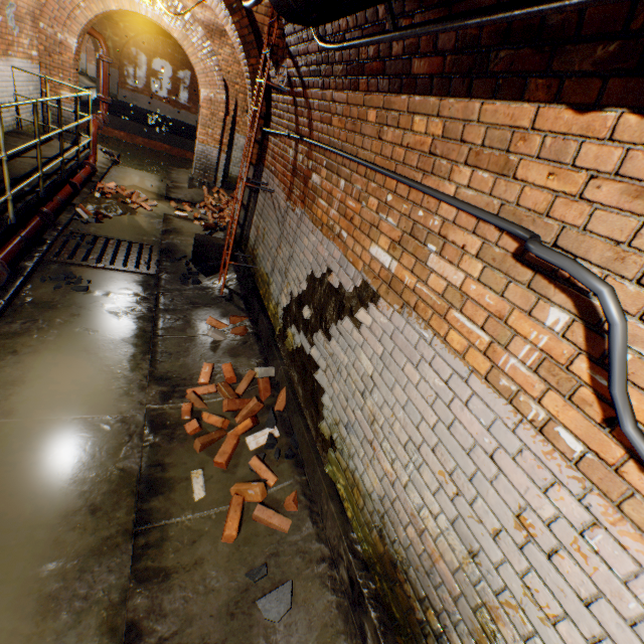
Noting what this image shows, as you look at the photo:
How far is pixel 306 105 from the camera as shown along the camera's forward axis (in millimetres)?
3621

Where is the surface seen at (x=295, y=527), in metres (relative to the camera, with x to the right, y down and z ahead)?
(-0.22, 1.67, 2.61)

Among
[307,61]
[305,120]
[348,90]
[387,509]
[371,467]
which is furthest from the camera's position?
[305,120]

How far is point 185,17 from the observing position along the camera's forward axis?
336 inches

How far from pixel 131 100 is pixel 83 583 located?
2624 cm

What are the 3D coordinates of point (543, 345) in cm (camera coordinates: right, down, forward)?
(91, 10, 132)

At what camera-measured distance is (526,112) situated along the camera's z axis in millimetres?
1315

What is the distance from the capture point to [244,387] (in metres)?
3.76

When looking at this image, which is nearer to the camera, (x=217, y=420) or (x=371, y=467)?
(x=371, y=467)

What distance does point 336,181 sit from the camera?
9.95ft

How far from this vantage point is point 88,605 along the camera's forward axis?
2162mm

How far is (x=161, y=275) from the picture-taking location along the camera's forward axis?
19.0 ft

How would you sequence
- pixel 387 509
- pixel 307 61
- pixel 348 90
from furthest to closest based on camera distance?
pixel 307 61
pixel 348 90
pixel 387 509

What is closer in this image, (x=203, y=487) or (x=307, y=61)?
(x=203, y=487)

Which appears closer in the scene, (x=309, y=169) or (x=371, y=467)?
(x=371, y=467)

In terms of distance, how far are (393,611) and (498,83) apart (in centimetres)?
293

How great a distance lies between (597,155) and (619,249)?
0.34 m

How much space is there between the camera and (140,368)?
13.1 feet

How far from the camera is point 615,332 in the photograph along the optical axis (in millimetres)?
928

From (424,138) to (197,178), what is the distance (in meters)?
10.9

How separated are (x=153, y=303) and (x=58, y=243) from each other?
228 centimetres

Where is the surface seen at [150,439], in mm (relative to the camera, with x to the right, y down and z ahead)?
(-1674, 1144, 3143)

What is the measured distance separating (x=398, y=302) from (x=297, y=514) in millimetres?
1956
